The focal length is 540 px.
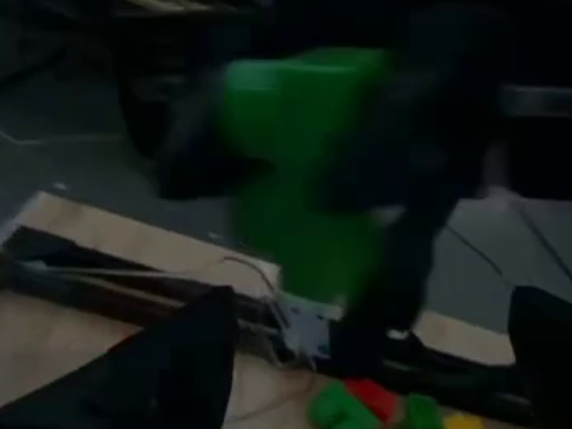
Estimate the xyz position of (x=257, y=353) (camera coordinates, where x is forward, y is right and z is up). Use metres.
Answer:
(0.567, -0.028, -0.146)

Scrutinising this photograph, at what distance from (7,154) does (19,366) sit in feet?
6.890

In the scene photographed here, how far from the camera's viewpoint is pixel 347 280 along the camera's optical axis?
0.143 m

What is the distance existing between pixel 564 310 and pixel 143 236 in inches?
24.66

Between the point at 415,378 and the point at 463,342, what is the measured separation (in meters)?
0.173

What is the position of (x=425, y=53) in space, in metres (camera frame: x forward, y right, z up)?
(0.148, 0.039, 0.045)

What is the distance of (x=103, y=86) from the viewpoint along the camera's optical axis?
3.266m

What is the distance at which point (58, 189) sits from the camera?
87.03 inches

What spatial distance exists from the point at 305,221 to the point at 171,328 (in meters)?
0.059

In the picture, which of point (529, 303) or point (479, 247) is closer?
point (529, 303)

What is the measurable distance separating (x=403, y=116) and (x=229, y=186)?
48mm

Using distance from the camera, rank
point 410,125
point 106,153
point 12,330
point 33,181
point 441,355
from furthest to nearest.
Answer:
point 106,153 > point 33,181 > point 441,355 > point 12,330 > point 410,125

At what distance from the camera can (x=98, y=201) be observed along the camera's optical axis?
2.234m

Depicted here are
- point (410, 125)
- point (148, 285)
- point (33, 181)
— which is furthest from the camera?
point (33, 181)

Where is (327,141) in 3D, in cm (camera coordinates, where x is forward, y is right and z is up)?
(12.4, 1.0, 1.7)

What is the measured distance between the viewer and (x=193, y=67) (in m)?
0.186

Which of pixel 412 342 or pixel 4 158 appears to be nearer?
pixel 412 342

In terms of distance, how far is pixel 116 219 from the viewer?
687 millimetres

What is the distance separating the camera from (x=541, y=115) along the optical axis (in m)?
0.160

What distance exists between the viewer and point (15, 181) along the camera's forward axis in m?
2.170

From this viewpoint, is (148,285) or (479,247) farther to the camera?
(479,247)

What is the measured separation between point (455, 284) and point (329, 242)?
2653 mm

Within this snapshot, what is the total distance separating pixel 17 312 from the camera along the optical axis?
1.677 ft
